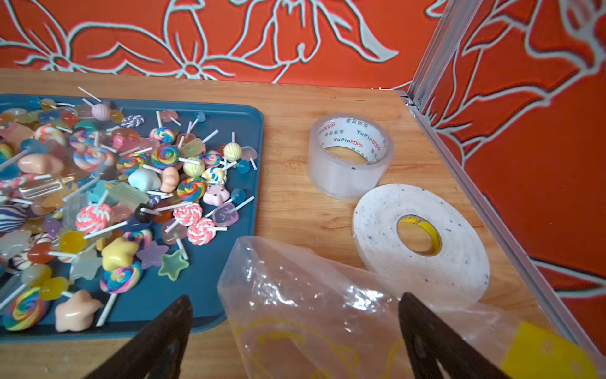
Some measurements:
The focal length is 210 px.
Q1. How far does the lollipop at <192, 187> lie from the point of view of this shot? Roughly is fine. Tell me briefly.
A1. Along the camera's viewing axis, the lollipop at <192, 187> is 0.21 m out.

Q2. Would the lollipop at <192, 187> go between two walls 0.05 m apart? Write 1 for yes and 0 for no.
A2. 1

